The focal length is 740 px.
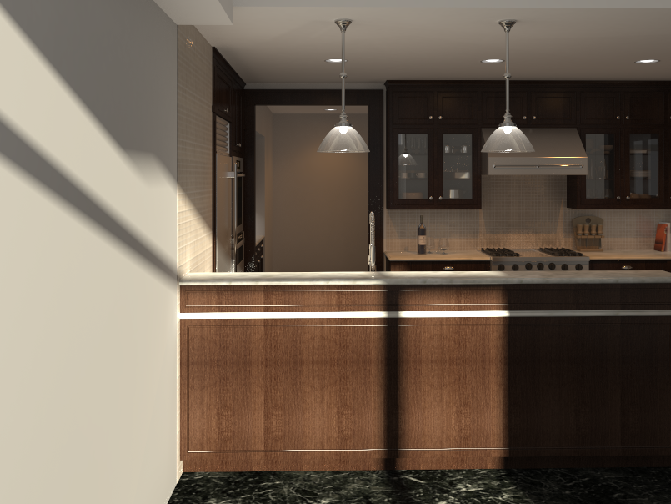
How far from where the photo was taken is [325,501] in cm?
393

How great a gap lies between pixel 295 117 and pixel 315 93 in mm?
3560

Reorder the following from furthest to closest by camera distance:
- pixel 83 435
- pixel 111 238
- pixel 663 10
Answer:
pixel 663 10, pixel 111 238, pixel 83 435

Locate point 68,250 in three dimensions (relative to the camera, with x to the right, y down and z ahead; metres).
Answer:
(-0.83, -0.01, 2.32)

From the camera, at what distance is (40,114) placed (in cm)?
205

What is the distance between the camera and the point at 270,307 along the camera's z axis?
415 centimetres

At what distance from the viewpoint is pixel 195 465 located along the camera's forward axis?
170 inches

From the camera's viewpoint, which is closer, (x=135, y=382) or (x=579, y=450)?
(x=135, y=382)

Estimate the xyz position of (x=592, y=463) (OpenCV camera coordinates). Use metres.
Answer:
(1.47, 1.20, 4.35)

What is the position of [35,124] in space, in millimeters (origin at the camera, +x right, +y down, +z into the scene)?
(-831, -351, 2017)

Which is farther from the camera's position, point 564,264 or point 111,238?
point 564,264

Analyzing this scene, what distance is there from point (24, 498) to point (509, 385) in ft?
9.26

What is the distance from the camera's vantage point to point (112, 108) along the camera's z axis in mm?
2741

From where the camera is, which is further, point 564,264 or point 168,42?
point 564,264

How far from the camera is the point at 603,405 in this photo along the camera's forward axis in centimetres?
425

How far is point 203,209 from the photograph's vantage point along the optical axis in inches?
193

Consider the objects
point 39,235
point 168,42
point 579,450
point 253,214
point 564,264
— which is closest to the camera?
point 39,235

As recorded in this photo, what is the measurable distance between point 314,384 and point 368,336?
0.40 m

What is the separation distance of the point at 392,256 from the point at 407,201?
576 mm

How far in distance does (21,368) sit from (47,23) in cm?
96

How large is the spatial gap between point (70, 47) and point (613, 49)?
4.25 m

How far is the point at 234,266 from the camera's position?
6.35 metres

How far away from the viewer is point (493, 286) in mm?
4157
